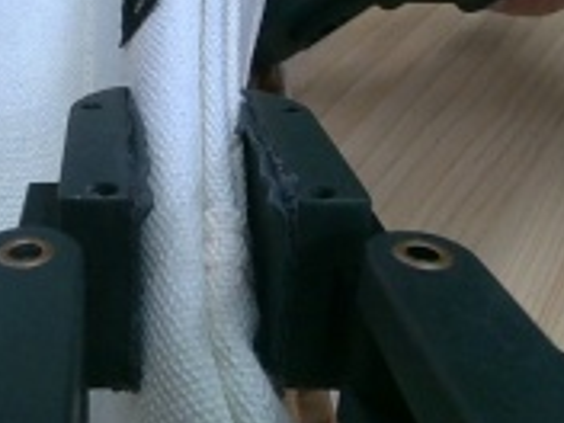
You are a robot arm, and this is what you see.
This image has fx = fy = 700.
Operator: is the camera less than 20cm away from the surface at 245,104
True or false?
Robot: True.
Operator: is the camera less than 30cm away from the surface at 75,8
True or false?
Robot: True.
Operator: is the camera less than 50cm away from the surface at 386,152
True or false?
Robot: True.
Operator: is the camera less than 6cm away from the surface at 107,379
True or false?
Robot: False.
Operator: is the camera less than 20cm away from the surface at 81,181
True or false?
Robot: True.
